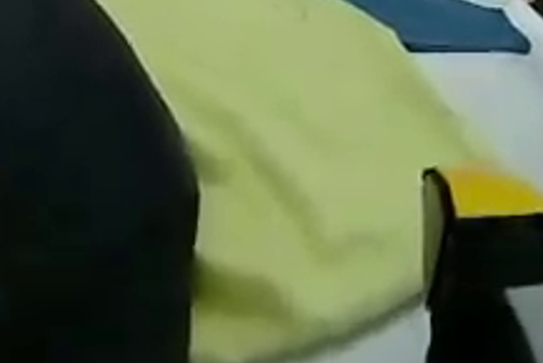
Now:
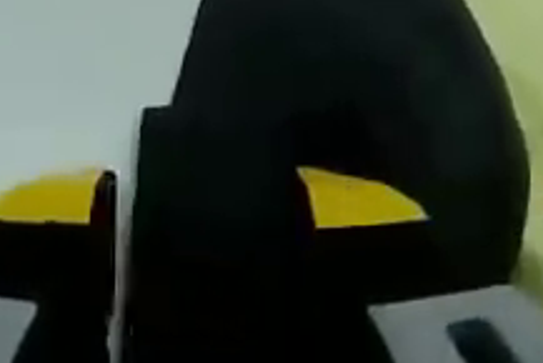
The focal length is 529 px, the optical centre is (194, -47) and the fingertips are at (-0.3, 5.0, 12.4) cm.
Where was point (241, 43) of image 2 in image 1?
out of view
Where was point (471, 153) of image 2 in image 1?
[145, 199]
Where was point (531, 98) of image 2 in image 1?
[234, 127]
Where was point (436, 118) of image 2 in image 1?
[112, 173]
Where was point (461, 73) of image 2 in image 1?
[137, 127]
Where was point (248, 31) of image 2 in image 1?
out of view
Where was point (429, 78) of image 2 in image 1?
[106, 137]
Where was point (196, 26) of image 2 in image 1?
out of view
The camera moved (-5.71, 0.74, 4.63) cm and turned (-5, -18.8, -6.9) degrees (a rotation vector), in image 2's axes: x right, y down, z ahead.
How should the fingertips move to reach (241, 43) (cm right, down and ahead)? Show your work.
Match in image 1: out of view, so can't triangulate
Depth by eye ≈ 16.6 cm
Right of the camera = (x - centre x) · depth / focal length = (241 - 194) · 16.6 / 529 = 1.5 cm
Down from the camera = (y - centre y) · depth / focal length = (43 - (-47)) · 16.6 / 529 = 2.8 cm
Offset = (right, down, depth) - fingertips = (1.5, 2.8, 16.6) - (-0.3, 5.0, 12.4) = (1.8, -2.2, 4.2) cm
Is that point where the fingertips would close? no
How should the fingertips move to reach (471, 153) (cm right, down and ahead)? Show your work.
Match in image 1: (145, 199)
Lens distortion: too large to triangulate
Depth by eye ≈ 13.6 cm
Right of the camera ≈ 8.4 cm
Down from the camera ≈ 6.1 cm
Offset = (right, down, depth) - fingertips = (8.4, 6.1, 13.6) - (-0.3, 5.0, 12.4) = (8.7, 1.1, 1.2) cm
Is that point where the fingertips would close? no
